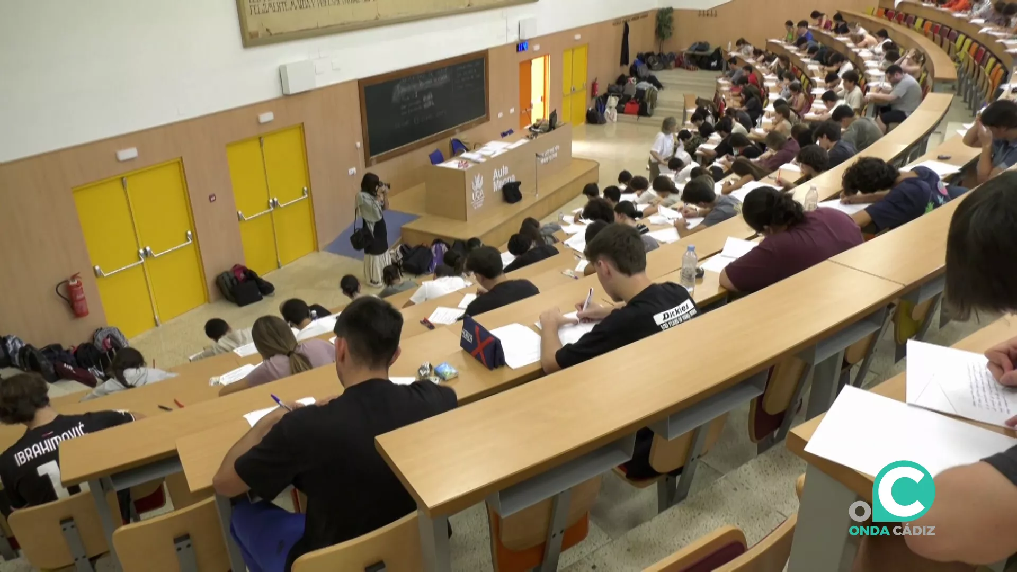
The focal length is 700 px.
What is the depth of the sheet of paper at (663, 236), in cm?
601.6
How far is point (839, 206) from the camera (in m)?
4.762
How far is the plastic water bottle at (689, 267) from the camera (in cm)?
366.0
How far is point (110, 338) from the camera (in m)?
7.051
